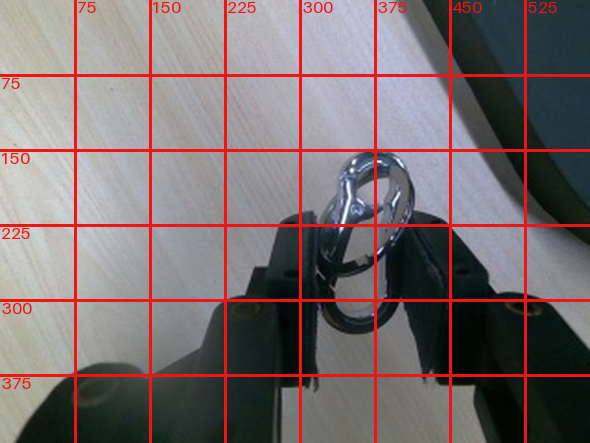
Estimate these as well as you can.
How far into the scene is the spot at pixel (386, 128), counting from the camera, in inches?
5.6 inches
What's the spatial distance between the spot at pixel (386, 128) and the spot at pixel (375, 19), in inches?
1.5 inches
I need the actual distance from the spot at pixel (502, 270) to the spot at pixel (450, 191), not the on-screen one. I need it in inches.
1.4 inches
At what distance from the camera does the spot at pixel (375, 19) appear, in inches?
5.5 inches
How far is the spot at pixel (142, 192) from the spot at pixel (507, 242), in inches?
5.4 inches
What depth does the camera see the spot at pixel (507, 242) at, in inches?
5.5 inches
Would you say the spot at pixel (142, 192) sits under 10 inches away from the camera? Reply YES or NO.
YES
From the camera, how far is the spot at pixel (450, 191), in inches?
5.6 inches
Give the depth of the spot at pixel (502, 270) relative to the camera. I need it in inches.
5.6 inches
